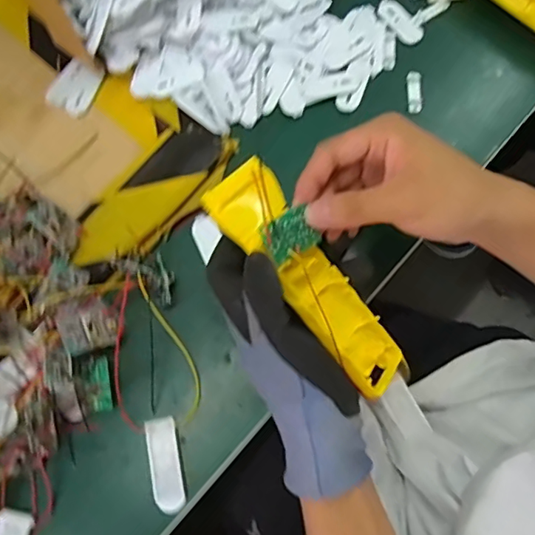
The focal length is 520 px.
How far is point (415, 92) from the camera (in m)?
0.436
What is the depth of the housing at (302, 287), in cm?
32.5
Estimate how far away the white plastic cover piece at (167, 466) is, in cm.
35.6
